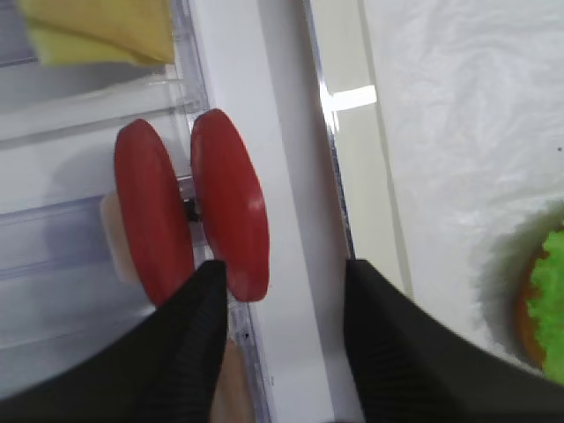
* **EE-frame delta to the pale-yellow cheese slice near [98, 30]:** 7cm to the left / 7cm up / 7cm forward
